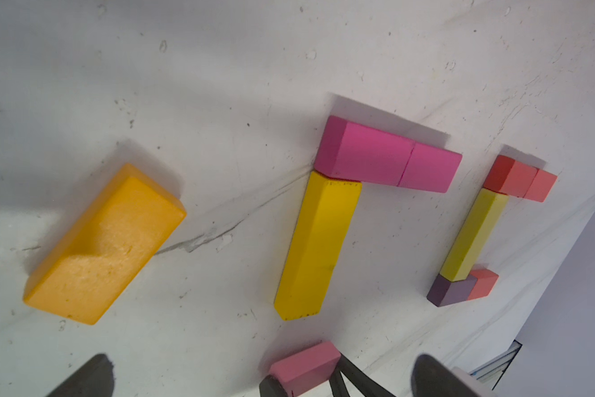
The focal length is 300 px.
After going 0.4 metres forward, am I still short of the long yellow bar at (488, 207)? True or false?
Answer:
False
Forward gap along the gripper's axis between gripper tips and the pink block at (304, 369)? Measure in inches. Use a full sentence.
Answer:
Counting only the direction the gripper points, the pink block at (304, 369) is ahead of the jaw tips by 3.3 inches.
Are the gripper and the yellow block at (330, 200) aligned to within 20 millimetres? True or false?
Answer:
False
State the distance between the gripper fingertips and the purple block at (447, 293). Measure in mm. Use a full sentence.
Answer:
From the end effector fingertips to the purple block at (447, 293) it is 273 millimetres.
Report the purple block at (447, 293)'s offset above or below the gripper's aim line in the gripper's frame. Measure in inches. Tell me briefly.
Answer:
Shift 4.8 inches down.
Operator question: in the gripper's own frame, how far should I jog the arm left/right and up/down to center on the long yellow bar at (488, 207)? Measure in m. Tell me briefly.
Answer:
Move 0.201 metres right and 0.039 metres down.
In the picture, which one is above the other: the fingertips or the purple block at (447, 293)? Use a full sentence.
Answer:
In the picture, the purple block at (447, 293) is above the fingertips.
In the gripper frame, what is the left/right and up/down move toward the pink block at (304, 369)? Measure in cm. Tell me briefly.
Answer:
Shift 2.8 centimetres right and 11.6 centimetres down.
